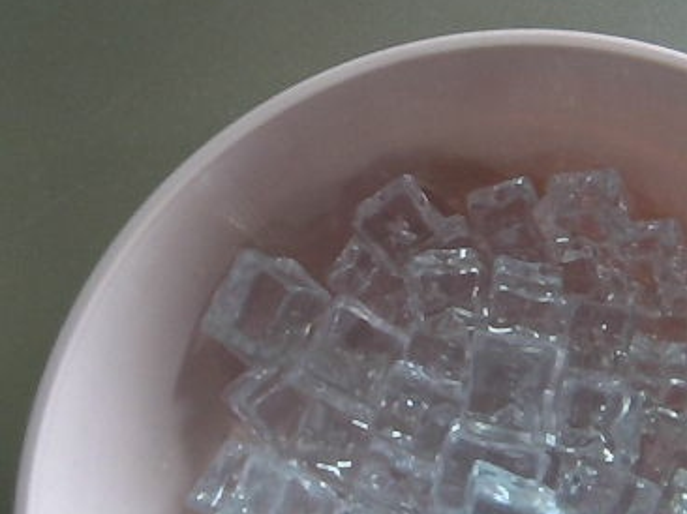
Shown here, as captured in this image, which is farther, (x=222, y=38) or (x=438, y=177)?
(x=222, y=38)

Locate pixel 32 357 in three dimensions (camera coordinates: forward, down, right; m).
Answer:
(0.277, 0.031, -0.098)

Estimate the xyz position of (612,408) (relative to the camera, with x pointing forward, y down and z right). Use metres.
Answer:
(0.221, 0.038, 0.068)

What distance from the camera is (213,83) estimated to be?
10.92 inches

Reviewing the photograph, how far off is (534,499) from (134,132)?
0.537ft

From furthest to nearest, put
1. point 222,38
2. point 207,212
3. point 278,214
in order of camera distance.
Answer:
point 222,38 → point 278,214 → point 207,212

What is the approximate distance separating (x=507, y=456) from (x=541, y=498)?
1.3cm

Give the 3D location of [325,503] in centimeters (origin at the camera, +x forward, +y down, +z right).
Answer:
(22.2, 6.2, -0.4)

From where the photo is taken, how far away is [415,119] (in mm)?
200

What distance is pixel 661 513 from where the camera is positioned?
0.219 m

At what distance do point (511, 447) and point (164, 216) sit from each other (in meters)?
0.105

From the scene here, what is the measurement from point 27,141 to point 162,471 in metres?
0.119

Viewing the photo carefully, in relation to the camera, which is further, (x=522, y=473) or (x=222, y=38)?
(x=222, y=38)

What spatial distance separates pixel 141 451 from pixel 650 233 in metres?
0.142

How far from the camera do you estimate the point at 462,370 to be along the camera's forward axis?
8.92 inches

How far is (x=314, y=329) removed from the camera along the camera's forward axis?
23.1 centimetres

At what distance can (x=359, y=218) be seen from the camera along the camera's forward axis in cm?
23.4

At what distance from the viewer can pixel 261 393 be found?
23.0cm

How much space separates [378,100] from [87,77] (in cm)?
13.1

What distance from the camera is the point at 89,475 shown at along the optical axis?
194 millimetres

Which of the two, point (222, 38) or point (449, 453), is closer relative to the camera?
point (449, 453)

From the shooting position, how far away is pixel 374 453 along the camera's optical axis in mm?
225

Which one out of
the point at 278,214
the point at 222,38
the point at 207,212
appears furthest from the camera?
the point at 222,38
